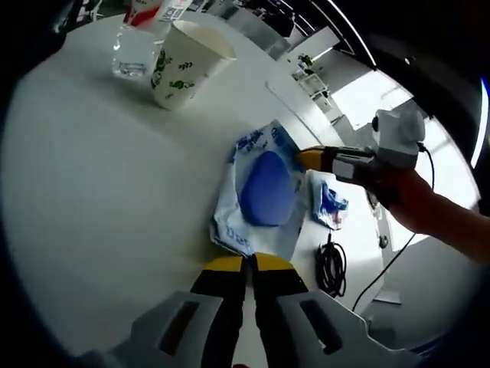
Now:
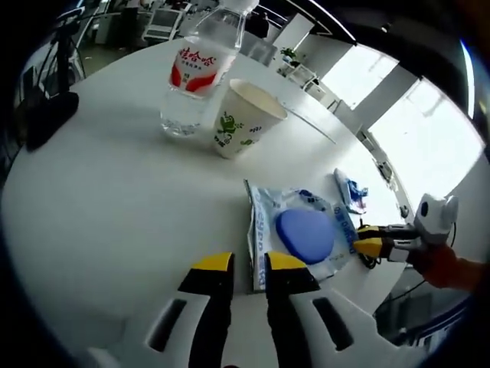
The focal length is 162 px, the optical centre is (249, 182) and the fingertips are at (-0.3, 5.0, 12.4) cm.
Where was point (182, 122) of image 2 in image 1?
[123, 59]
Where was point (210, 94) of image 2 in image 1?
[157, 33]
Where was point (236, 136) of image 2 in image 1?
[165, 75]
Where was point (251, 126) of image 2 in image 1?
[181, 61]
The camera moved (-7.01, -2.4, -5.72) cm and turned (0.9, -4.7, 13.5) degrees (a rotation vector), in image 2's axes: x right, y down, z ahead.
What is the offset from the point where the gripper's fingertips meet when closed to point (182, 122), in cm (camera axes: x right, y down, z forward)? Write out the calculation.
Match in image 1: (123, 59)
Lens distortion: too large to triangulate
Depth by eye ≈ 15.8 cm
Right of the camera ≈ -7.4 cm
Down from the camera ≈ -6.6 cm
Offset = (right, down, depth) - fingertips = (-7.4, -6.6, 15.8) - (-0.3, 5.0, 12.4) = (-7.1, -11.6, 3.4) cm
If I closed now, would that point be between the fingertips? no
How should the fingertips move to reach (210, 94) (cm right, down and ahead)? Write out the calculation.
Match in image 1: (157, 33)
Lens distortion: too large to triangulate
Depth by eye ≈ 13.9 cm
Right of the camera ≈ -3.8 cm
Down from the camera ≈ -8.6 cm
Offset = (right, down, depth) - fingertips = (-3.8, -8.6, 13.9) - (-0.3, 5.0, 12.4) = (-3.5, -13.6, 1.5) cm
If I closed now, would that point be between the fingertips? no
